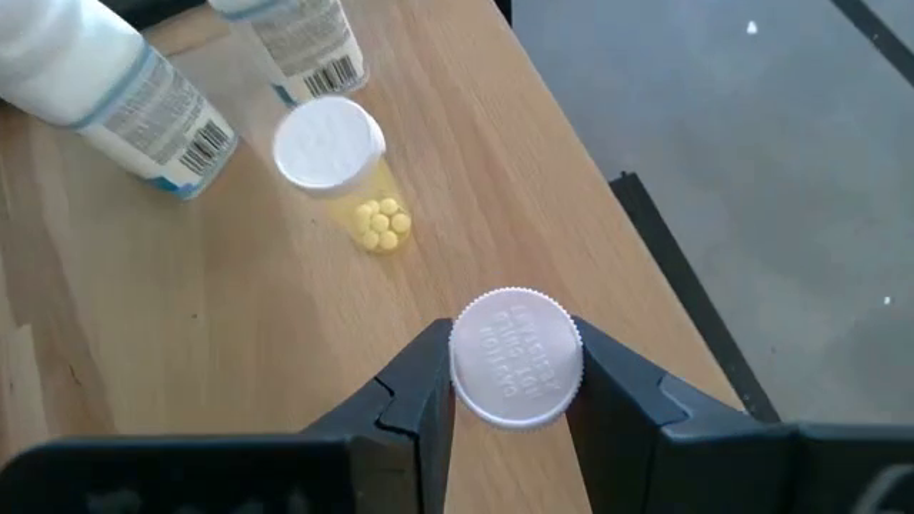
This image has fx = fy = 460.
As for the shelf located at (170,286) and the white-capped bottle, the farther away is the shelf.
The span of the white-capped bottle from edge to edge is 2.5cm.
